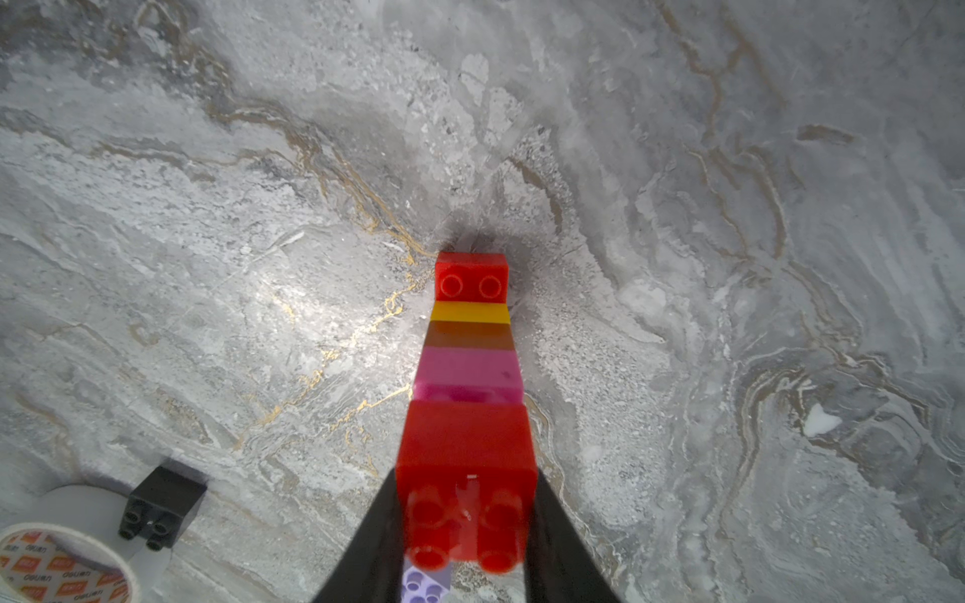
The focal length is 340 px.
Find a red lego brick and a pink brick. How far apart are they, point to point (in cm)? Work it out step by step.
Red lego brick: at (470, 275), depth ≈ 14.0 cm
Pink brick: at (460, 373), depth ≈ 10.5 cm
Difference across the image ≈ 3.1 cm
Depth difference = 14.0 - 10.5 = 3.5 cm
Total distance = sqrt(difference across the image^2 + depth difference^2) = sqrt(3.1^2 + 3.5^2) = 4.7 cm
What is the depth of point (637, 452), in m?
0.20
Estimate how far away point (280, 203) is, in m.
0.15
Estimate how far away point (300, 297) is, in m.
0.17
